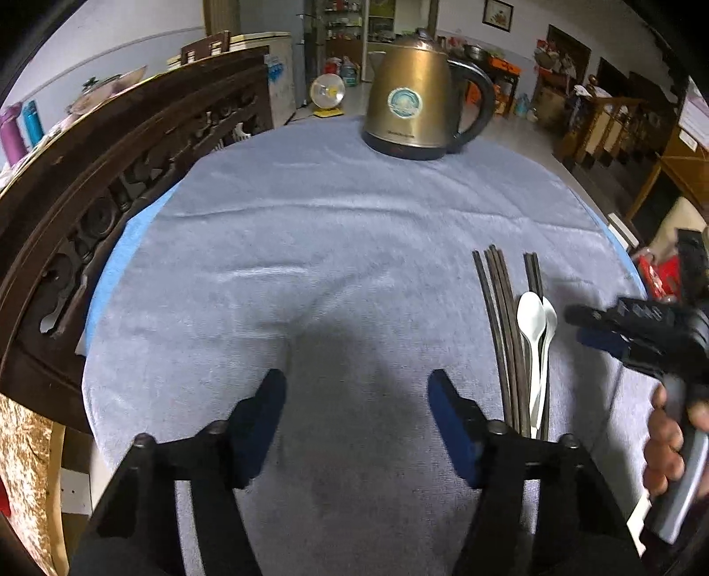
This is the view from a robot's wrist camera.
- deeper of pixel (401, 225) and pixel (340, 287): pixel (401, 225)
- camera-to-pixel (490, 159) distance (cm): 44
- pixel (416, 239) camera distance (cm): 29
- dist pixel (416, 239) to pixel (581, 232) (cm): 33
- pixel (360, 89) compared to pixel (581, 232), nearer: pixel (581, 232)
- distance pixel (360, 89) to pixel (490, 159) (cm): 347
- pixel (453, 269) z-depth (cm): 27
